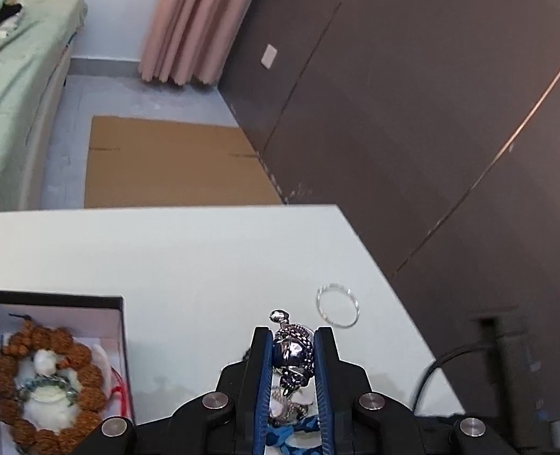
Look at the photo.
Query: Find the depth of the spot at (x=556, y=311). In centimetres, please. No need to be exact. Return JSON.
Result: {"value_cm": 45}
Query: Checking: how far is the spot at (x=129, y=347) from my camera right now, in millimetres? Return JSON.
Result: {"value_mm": 223}
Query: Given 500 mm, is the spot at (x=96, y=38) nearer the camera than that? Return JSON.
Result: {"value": false}
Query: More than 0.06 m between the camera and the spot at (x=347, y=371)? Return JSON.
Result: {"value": true}
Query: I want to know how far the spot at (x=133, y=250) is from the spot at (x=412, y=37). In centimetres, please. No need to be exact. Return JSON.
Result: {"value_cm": 82}
